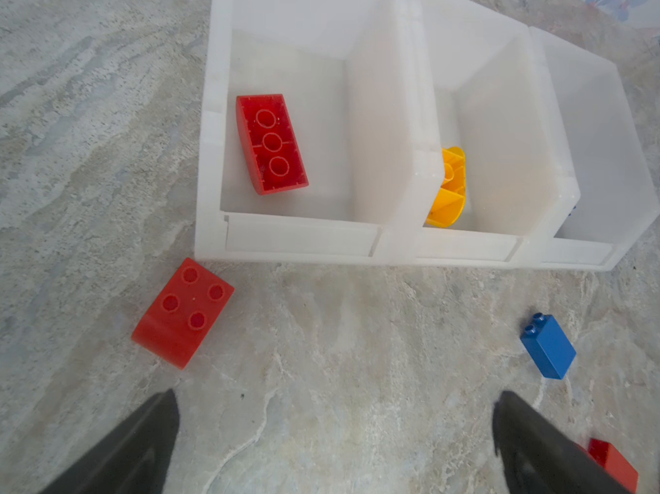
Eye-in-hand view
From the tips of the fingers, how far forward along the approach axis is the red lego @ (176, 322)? 7.2 centimetres.
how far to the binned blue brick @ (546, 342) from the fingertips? 25.8 centimetres.
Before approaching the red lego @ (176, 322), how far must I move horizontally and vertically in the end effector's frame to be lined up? Left 8.1 centimetres and down 3.4 centimetres.
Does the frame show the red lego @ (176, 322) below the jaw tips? No.
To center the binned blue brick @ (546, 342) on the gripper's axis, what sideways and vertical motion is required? Right 17.9 centimetres and down 12.1 centimetres.
